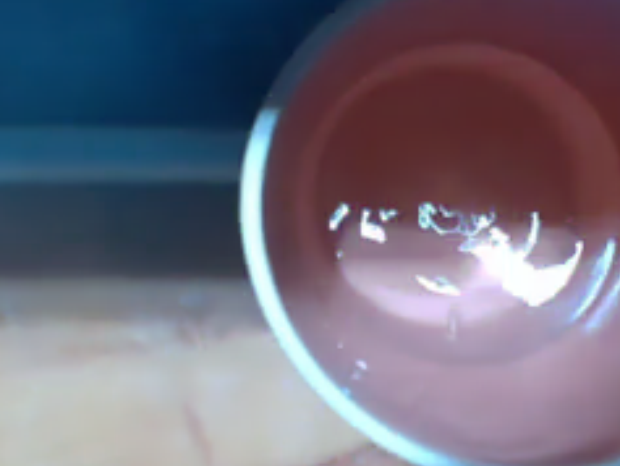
Input: Find the distance between the spot at (x=158, y=166) and the camera. (Unit: m) A rough figure will do.
Output: Around 0.32 meters
Input: So how far away from us is the spot at (x=302, y=19) in this picture? (Unit: m) A rough figure will do.
Output: Around 0.32 meters
Input: From this vantage point, how far off is the spot at (x=3, y=244)? (Unit: m) A rough figure will do.
Output: Around 0.38 meters
Input: Distance of the spot at (x=278, y=412) from camera < 0.2 meters? Reply YES or NO.
Output: NO
Input: From this vantage point, how far off is the spot at (x=126, y=404)? (Unit: m) A rough figure will do.
Output: Around 0.37 meters
Input: The spot at (x=330, y=448) — depth? (Unit: m) A rough figure will do.
Output: Around 0.37 meters
Input: What's the 3D distance the spot at (x=226, y=119) to the spot at (x=330, y=448)? (Unit: m) A rough figure will do.
Output: Around 0.11 meters
